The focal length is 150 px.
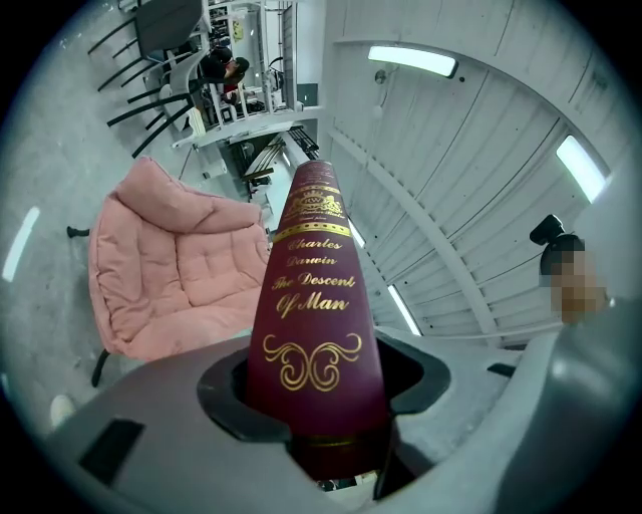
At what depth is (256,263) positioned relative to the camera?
791mm

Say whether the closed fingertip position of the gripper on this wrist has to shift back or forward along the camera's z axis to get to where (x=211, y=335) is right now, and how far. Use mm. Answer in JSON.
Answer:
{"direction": "forward", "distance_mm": 277}

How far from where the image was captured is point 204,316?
0.414m

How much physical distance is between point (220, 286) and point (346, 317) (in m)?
0.764

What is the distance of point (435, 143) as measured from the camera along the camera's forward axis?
1.302 m

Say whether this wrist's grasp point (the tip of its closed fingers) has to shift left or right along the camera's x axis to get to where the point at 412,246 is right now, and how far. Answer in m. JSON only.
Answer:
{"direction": "right", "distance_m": 1.566}

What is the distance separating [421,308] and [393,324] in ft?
4.977

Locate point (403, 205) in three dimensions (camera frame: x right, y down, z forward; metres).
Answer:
(1.215, -0.746, 2.017)

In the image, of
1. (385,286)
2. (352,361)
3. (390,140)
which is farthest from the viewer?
(385,286)

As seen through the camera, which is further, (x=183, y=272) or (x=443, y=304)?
(x=443, y=304)

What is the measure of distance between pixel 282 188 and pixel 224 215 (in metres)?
5.441

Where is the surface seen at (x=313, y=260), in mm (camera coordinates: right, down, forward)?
(-5, 3, 90)

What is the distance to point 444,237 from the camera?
1708 millimetres

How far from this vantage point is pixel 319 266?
8.8cm

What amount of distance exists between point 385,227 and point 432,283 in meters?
1.376

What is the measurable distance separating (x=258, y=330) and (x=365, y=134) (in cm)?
325.8

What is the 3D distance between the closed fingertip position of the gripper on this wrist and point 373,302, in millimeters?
5039

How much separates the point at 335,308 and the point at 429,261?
268.3 centimetres

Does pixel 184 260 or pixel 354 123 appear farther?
pixel 354 123

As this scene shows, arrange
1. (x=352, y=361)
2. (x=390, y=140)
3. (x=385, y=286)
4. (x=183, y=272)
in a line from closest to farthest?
(x=352, y=361), (x=183, y=272), (x=390, y=140), (x=385, y=286)

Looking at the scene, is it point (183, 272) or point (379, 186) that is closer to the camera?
point (183, 272)

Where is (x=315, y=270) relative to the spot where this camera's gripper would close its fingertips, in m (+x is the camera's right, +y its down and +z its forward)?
(-0.011, -0.045, -0.024)

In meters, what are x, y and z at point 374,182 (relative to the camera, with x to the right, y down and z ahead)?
(1.019, -1.408, 2.646)

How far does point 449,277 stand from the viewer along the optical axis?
1824 millimetres

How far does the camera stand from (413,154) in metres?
1.663

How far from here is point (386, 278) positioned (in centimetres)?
351.0

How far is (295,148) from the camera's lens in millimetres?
5154
